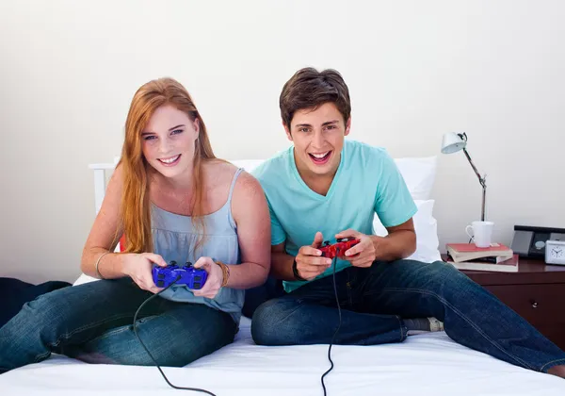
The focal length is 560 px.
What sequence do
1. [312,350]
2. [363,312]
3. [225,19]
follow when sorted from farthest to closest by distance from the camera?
[225,19]
[363,312]
[312,350]

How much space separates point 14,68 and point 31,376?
1.53 metres

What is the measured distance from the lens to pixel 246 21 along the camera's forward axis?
2168 millimetres

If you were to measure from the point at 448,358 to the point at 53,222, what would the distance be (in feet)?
5.67

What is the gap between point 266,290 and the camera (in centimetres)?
165

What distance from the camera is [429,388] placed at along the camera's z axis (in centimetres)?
98

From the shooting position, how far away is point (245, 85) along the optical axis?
2.19 m

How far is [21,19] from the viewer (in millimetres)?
2164

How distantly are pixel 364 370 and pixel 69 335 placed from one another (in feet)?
2.04

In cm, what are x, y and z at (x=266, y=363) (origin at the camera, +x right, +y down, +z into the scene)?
(-3, 34, 114)

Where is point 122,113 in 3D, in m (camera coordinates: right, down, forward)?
(-0.63, -0.33, 2.20)

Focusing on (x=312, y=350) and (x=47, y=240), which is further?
(x=47, y=240)

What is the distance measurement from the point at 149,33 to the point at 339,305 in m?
1.38

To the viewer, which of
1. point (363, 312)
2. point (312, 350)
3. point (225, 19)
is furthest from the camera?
point (225, 19)

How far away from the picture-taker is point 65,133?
222cm

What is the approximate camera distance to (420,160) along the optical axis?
6.77 ft

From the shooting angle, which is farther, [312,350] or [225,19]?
[225,19]

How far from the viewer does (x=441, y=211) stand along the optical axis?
2271mm

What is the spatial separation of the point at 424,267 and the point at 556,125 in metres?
1.23

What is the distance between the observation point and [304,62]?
2.19 m

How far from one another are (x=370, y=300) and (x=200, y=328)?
1.44 feet

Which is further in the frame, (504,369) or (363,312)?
(363,312)

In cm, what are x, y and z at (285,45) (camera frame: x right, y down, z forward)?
(1, -60, 218)
